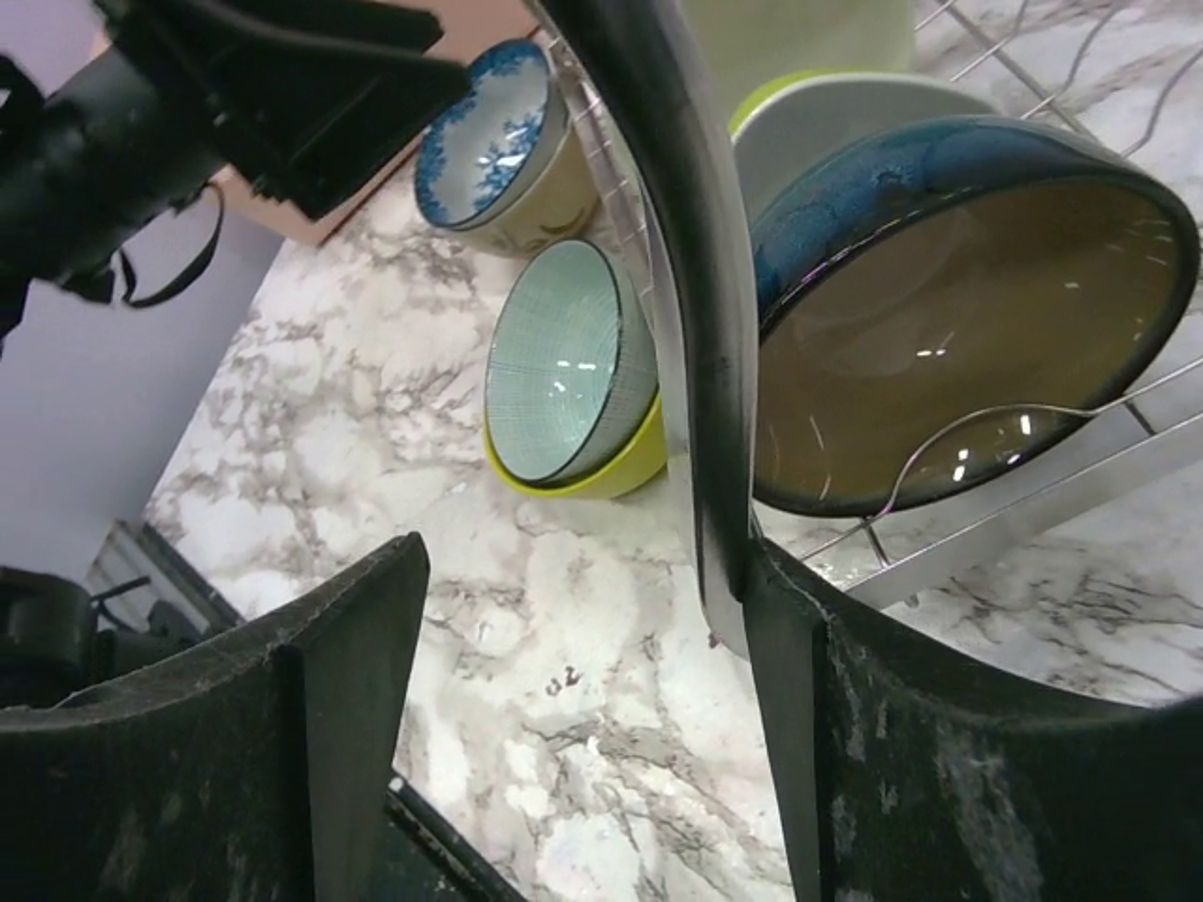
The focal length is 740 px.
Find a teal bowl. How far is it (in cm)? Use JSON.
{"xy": [570, 380], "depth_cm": 36.9}
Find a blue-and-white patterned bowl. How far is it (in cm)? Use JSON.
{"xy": [491, 145], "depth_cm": 46.4}
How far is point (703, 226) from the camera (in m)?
0.094
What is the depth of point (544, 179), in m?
0.411
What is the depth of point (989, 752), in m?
0.050
